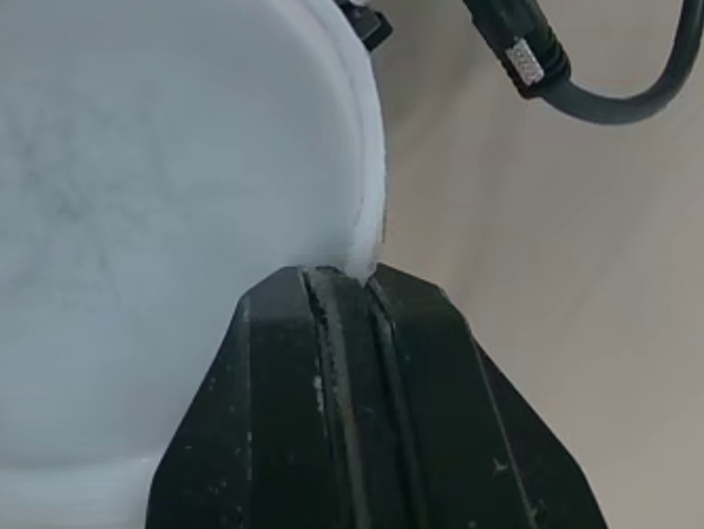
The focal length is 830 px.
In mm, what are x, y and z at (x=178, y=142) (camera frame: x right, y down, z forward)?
(-23, -16, 106)

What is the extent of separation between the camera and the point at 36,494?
0.313 ft

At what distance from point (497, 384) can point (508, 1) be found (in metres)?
0.091

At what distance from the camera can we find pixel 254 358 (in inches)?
2.77

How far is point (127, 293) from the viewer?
0.108 meters

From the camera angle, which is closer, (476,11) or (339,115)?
(339,115)

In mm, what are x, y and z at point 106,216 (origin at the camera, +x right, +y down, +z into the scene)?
(-32, -6, 106)

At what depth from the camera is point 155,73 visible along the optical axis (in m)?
0.101

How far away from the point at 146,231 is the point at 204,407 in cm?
4.6

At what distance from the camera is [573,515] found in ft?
0.210

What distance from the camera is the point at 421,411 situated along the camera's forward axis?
67mm

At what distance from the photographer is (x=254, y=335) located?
0.073 metres

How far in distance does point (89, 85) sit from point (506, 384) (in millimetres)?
63

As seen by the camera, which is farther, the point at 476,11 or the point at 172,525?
the point at 476,11

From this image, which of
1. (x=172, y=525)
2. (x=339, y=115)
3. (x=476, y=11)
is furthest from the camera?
(x=476, y=11)

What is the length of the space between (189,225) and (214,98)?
0.017 m

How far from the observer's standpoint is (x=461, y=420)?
67 mm

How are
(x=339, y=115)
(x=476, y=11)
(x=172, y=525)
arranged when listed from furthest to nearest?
(x=476, y=11) → (x=339, y=115) → (x=172, y=525)

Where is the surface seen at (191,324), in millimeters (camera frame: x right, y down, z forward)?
(-21, 8, 108)

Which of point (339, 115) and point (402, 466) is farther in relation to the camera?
point (339, 115)

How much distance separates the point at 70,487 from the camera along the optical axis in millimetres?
98

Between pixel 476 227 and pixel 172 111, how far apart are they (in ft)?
0.680

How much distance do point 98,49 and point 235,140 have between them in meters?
0.021
